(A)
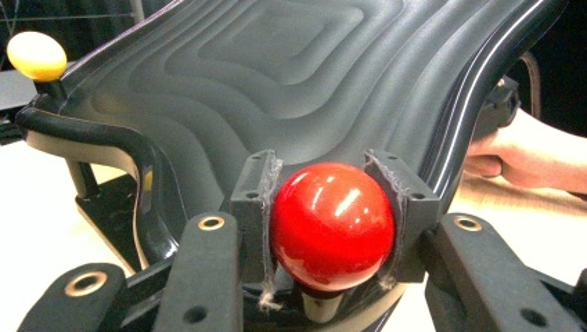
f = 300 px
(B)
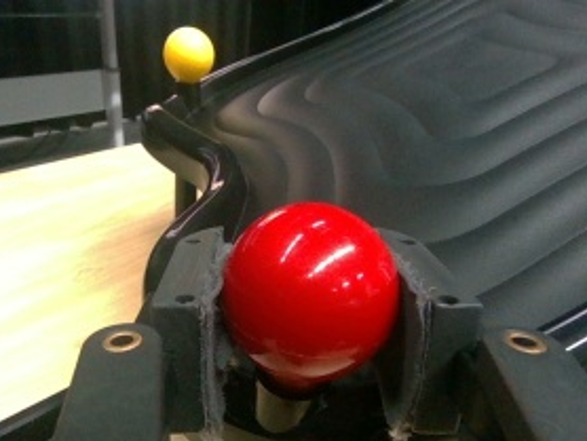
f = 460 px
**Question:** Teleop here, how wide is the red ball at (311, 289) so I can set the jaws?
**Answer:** 33 mm

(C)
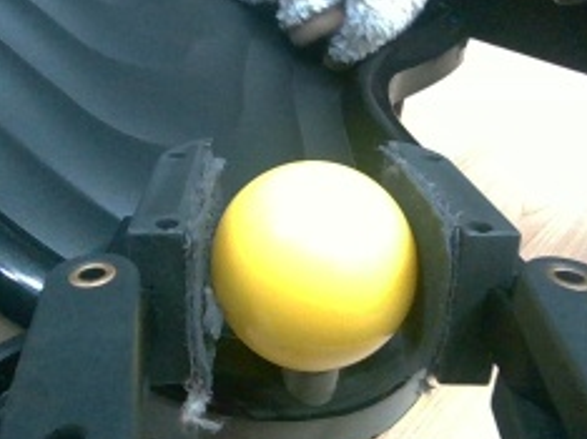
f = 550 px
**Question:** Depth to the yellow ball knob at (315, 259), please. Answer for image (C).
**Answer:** 79 mm

